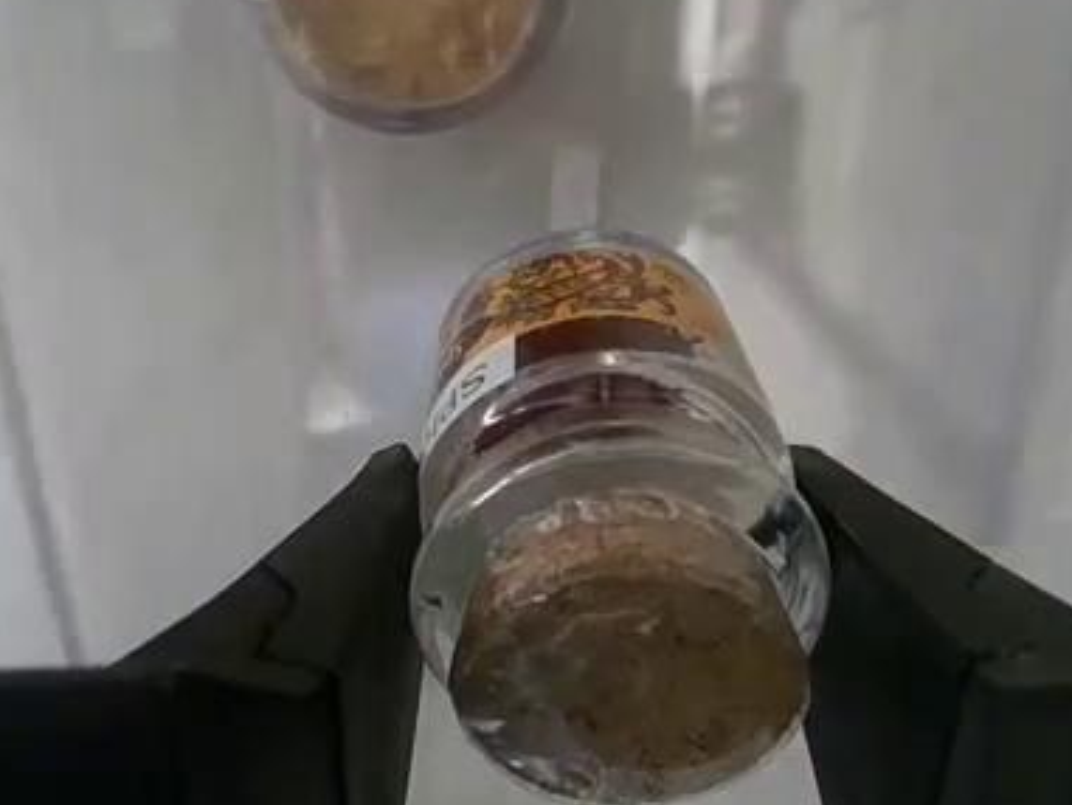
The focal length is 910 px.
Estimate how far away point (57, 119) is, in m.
0.169
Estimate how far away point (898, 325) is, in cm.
18.3
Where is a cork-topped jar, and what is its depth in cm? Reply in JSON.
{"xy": [606, 544], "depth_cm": 7.5}
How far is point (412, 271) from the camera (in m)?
0.179
